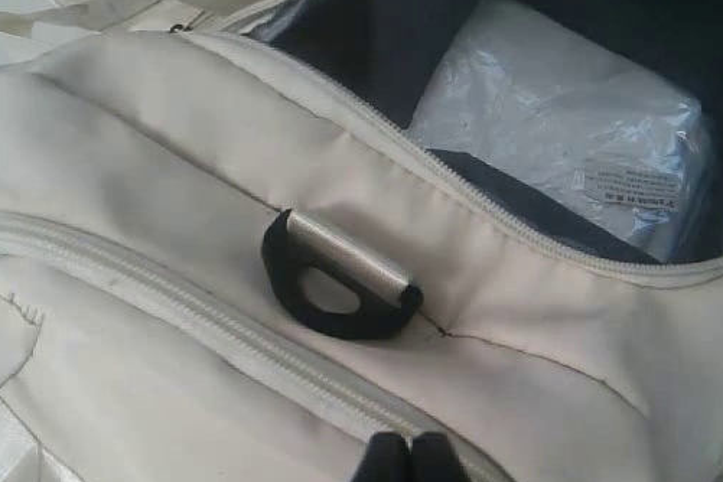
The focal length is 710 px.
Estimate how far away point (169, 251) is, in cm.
18.6
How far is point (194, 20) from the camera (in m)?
0.390
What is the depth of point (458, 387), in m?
0.184
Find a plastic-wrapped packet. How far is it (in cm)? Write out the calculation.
Location: (524, 95)
Opposite edges: (442, 61), (702, 186)
Size in the image = sqrt((702 - 442)^2 + (186 - 61)^2) = 288 px
True size: about 17.0 cm
Distance = focal length * true size / size in the image = 710 * 17.0 / 288 = 41.9 cm
